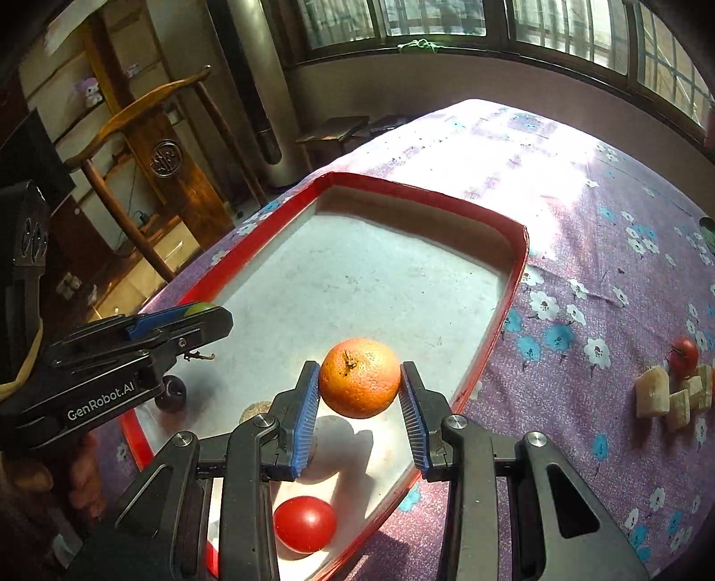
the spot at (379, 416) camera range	14.5 centimeters
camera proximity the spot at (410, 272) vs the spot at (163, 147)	the spot at (410, 272)
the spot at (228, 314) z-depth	15.2 centimeters
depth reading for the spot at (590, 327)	14.2 centimeters
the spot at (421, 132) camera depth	35.5 centimeters
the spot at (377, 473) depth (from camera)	12.6 centimeters
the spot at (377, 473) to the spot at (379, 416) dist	3.3 centimeters
